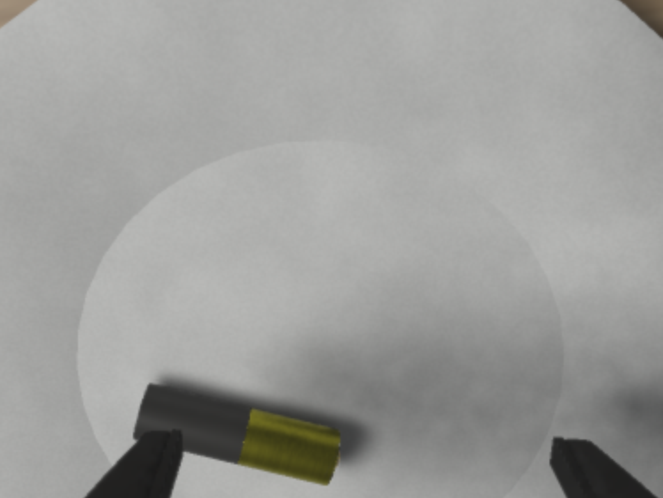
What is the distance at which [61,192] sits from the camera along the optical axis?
15.7cm

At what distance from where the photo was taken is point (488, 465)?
19.1cm

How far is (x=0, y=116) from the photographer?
0.482 ft

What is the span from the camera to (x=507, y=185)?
16.3cm

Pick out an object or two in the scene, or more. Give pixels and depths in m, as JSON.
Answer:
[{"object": "plate", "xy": [335, 264], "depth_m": 0.170}, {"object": "battery", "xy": [241, 435], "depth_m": 0.171}]

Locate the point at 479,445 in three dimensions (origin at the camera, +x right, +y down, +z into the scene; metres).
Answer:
(0.039, 0.052, 0.188)

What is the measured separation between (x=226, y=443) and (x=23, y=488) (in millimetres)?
59

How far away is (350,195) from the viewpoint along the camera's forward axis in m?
0.165

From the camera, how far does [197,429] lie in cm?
16.9

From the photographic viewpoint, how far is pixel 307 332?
0.176 metres

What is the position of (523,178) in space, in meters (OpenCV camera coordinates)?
(0.043, -0.016, 0.161)

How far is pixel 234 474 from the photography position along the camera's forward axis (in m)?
0.190
